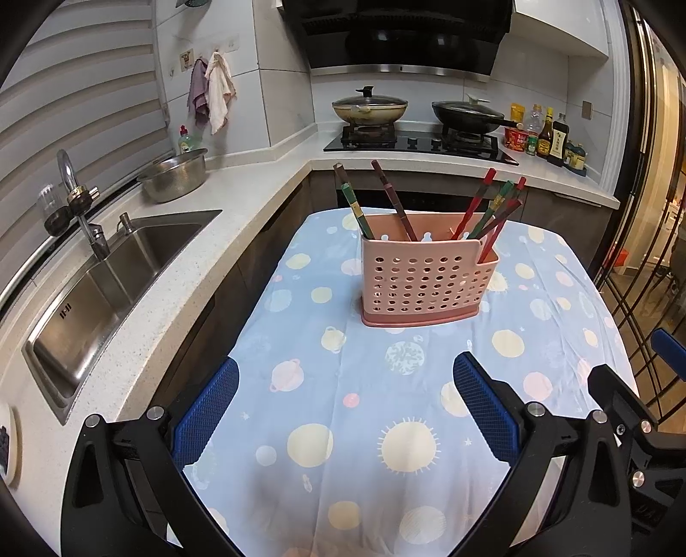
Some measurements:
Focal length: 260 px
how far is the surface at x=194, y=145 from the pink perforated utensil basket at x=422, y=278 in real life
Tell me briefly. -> 1.000 m or so.
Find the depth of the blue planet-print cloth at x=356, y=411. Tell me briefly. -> The blue planet-print cloth at x=356, y=411 sits about 0.277 m away.
